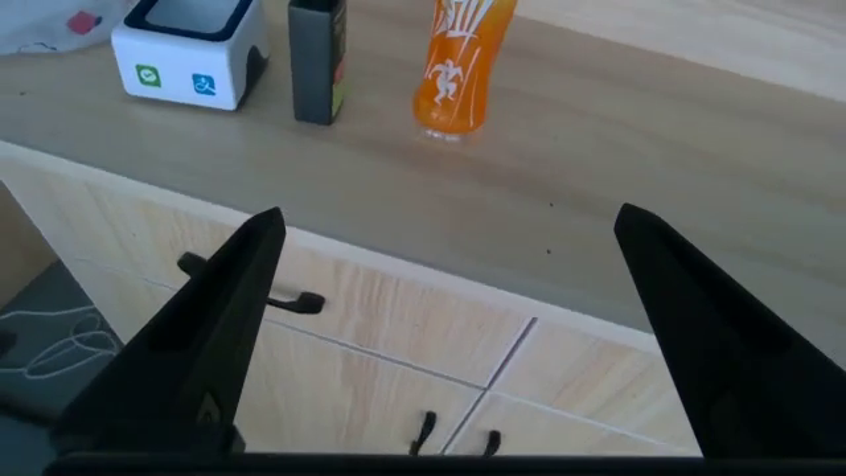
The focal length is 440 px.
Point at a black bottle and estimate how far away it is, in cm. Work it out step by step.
Pixel: (307, 28)
Edges: (291, 62), (343, 62)
Size in the image = 343 - 291 = 52 px
True size: about 4.2 cm
Distance = focal length * true size / size in the image = 440 * 4.2 / 52 = 35.5 cm
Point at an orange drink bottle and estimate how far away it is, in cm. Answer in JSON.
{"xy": [471, 20], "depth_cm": 31.3}
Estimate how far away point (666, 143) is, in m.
0.470
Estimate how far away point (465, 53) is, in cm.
33.4
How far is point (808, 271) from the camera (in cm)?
38.5
